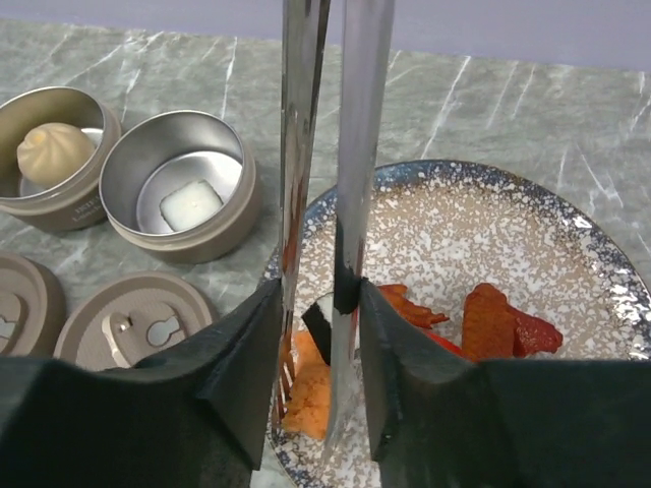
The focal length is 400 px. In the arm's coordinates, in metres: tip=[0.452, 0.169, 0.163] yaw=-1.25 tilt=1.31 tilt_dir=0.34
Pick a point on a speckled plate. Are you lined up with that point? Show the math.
Speckled plate: at (455, 226)
Spot straight below the gripper: (340, 353)
Offset right in the picture ≈ 0.090 m
Offset up in the picture ≈ 0.097 m
Picture right, in the arm's axes = (cos(yaw), sin(yaw)) = (cos(-1.25), sin(-1.25)) = (0.315, -0.949)
Picture up, in the arm's axes = (-sin(yaw), cos(yaw)) = (0.949, 0.315)
Move = offset right · picture right + offset up · picture up = 0.090 · (0.315, -0.949) + 0.097 · (0.949, 0.315) = (0.120, -0.055) m
Target = tip + move = (0.452, 0.169) + (0.120, -0.055) = (0.572, 0.114) m
Length of the move = √(0.120² + (-0.055)²) = 0.132 m
Lined up (within 0.02 m)? 0.132 ≥ 0.02, so no
